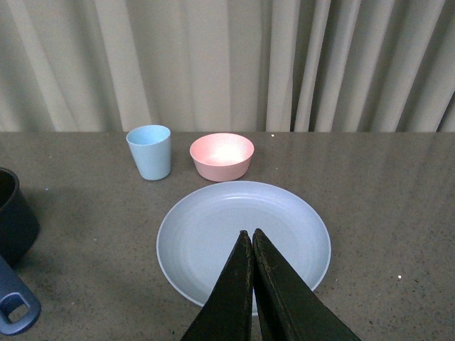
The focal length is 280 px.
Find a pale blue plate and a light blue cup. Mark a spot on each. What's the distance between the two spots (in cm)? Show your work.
Pale blue plate: at (213, 234), depth ≈ 40.7 cm
Light blue cup: at (150, 151), depth ≈ 48.4 cm
Gap in the image plane ≈ 16.8 cm
Depth gap = 48.4 - 40.7 = 7.7 cm
Total distance = √(gap in the image plane² + depth gap²) = √(16.8² + 7.7²) = 18.5 cm
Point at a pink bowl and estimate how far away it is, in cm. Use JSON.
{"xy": [222, 155], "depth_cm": 58.7}
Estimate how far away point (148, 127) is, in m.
0.54
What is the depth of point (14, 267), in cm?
37.4
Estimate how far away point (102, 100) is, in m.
0.70
